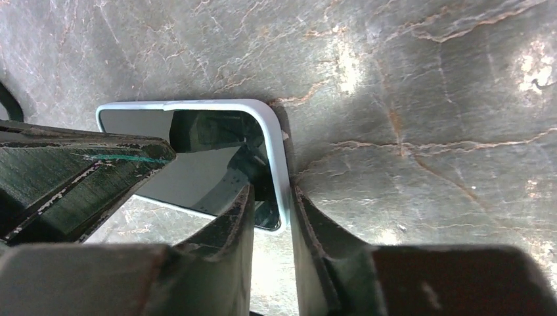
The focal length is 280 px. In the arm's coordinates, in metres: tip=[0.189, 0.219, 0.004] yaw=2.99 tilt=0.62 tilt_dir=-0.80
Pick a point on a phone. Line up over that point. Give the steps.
Phone: at (223, 133)
Where the gripper would land: (273, 192)
Gap right in the image ≈ -0.029 m
Gap up in the image ≈ 0.028 m
Image right, in the arm's axes = (cos(yaw), sin(yaw)) = (cos(2.99), sin(2.99)) = (-0.989, 0.151)
Image up, in the arm's axes = (-sin(yaw), cos(yaw)) = (-0.151, -0.989)
Move = gap right * image right + gap up * image up = -0.029 * (-0.989, 0.151) + 0.028 * (-0.151, -0.989) = (0.024, -0.032) m
Target = tip + move = (0.189, 0.219) + (0.024, -0.032) = (0.213, 0.187) m
Distance to move = sqrt(0.024^2 + (-0.032)^2) = 0.040 m
Already lined up (within 0.02 m)? 0.040 >= 0.02, so no
